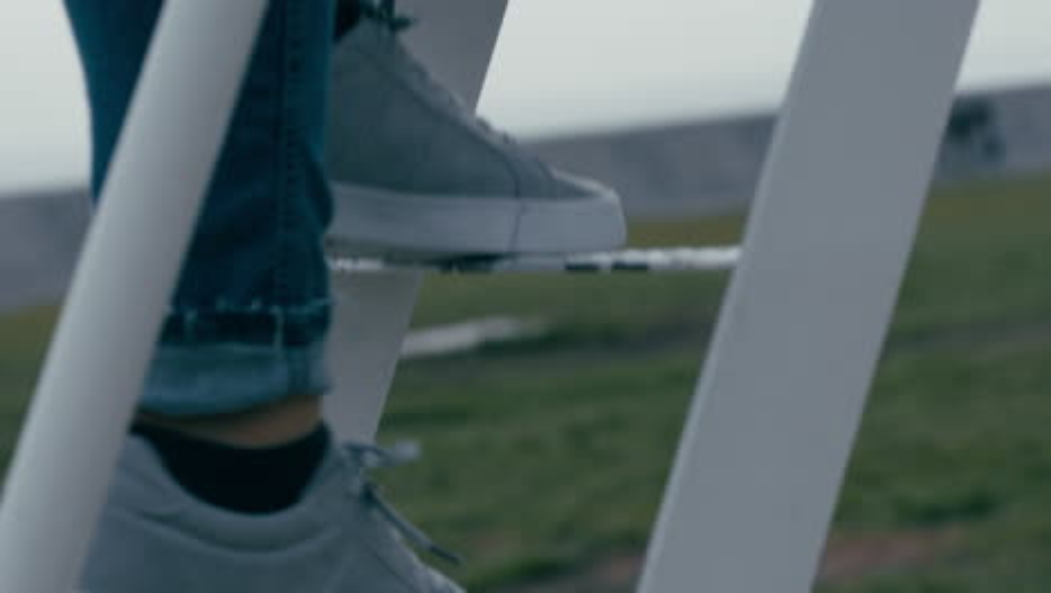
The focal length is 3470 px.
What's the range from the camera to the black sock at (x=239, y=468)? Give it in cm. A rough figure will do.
175 cm.
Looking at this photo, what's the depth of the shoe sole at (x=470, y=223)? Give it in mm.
1937 mm.
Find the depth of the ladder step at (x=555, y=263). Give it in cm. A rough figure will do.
194 cm.
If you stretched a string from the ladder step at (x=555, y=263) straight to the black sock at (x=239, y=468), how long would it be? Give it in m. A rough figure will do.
0.27 m.
